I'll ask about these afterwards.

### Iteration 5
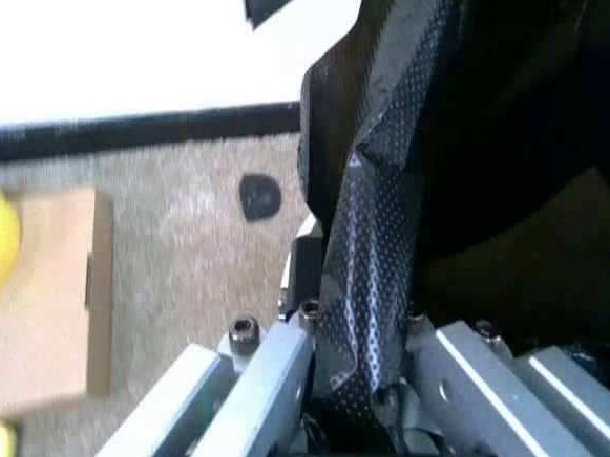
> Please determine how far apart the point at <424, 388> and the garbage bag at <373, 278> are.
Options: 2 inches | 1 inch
1 inch
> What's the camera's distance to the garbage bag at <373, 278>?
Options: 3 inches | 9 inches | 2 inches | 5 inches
3 inches
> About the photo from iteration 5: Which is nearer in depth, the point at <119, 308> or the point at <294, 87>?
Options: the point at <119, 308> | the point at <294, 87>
the point at <119, 308>

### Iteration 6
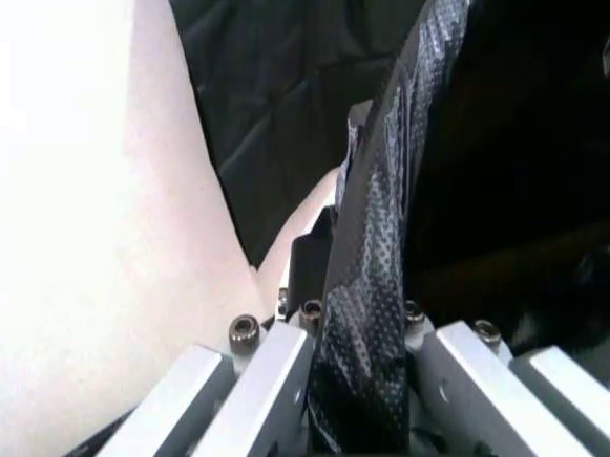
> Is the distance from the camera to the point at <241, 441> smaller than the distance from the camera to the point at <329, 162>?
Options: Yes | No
Yes

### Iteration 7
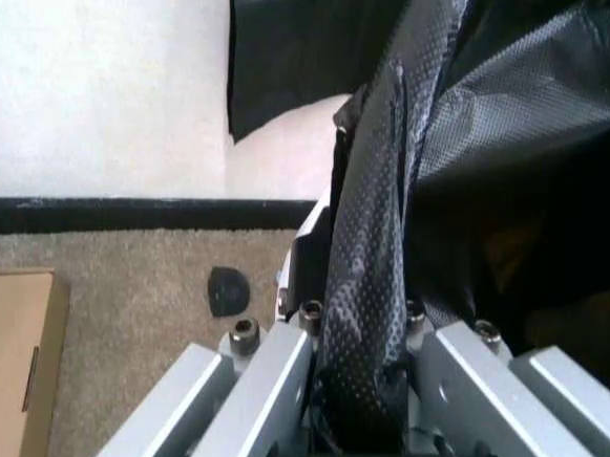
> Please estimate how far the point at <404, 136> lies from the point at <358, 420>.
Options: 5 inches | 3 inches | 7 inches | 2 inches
2 inches

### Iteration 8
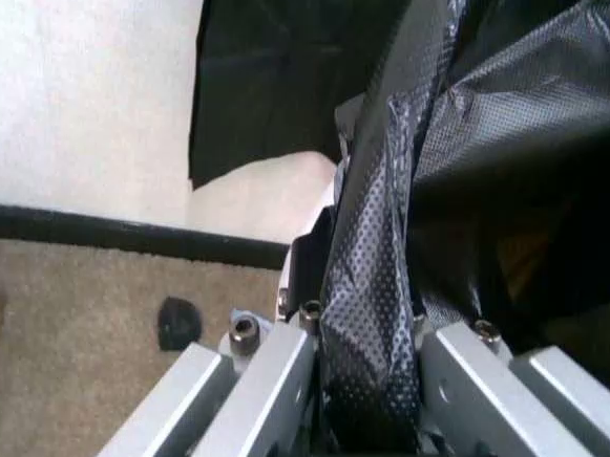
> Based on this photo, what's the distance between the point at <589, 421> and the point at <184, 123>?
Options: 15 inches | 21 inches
15 inches
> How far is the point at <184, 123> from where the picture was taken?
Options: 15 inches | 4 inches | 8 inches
15 inches
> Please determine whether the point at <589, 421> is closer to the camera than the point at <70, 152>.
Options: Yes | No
Yes

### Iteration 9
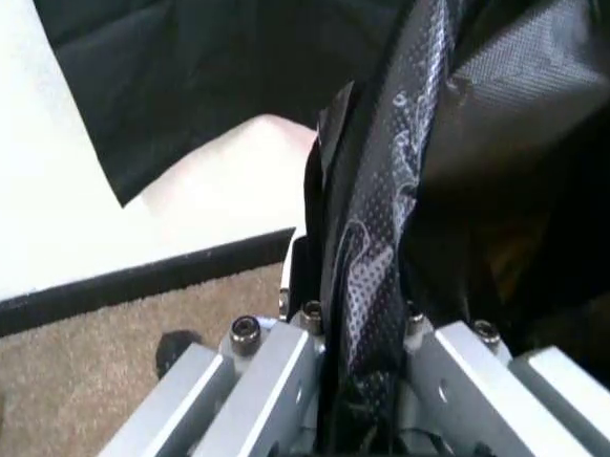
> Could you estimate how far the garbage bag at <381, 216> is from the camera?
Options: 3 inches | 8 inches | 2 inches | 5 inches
3 inches
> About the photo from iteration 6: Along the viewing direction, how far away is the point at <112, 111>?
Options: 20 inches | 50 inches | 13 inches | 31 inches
13 inches
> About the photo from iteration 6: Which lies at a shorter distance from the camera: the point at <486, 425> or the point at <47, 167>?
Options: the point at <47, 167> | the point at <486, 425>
the point at <486, 425>

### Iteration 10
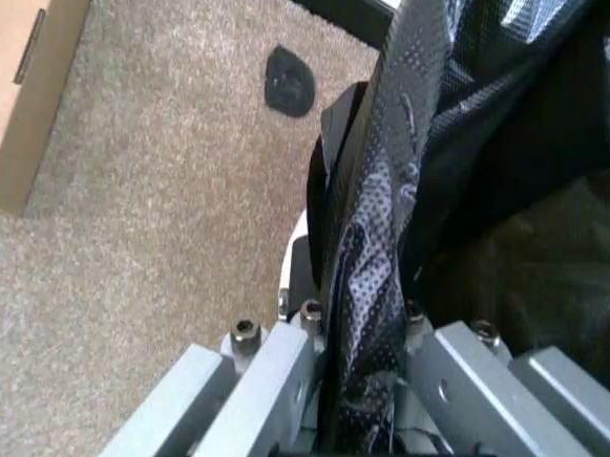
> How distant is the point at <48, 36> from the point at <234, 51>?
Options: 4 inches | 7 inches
7 inches
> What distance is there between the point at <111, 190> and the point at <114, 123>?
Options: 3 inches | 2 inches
2 inches
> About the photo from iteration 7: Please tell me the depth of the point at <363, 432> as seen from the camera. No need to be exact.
3 inches
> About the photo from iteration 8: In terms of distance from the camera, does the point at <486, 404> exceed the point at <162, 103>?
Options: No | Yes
No
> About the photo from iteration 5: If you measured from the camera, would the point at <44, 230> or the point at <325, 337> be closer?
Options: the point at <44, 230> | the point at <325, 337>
the point at <325, 337>
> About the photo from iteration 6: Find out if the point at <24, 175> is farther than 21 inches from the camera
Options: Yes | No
No
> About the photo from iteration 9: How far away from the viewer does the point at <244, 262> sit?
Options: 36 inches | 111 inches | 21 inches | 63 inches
21 inches
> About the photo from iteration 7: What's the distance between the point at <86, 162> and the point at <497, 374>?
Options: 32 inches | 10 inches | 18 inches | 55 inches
18 inches
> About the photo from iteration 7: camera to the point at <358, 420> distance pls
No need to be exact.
3 inches
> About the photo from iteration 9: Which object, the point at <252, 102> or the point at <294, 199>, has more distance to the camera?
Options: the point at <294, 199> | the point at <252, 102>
the point at <294, 199>
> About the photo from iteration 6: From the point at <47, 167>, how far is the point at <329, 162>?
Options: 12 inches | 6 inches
12 inches
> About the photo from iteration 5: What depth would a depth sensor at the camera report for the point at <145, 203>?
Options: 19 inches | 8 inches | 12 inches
19 inches
